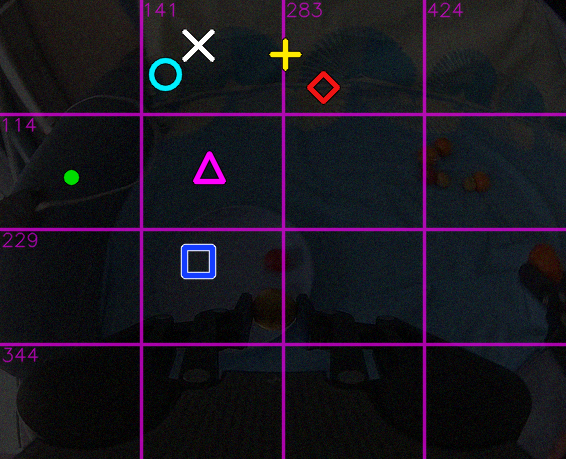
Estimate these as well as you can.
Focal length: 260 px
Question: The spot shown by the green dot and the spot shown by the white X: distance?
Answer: Approx. 0.385 m

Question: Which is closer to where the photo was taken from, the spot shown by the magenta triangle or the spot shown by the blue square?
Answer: The spot shown by the blue square

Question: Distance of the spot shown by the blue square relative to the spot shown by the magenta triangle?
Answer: Approx. 0.186 m

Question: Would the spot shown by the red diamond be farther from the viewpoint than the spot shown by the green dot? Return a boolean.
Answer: True

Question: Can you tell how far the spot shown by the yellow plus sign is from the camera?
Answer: Approx. 0.475 m

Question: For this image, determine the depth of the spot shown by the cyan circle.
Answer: Approx. 0.475 m

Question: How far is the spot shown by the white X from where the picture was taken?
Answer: Approx. 0.444 m

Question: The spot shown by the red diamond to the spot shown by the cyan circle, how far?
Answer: Approx. 0.360 m

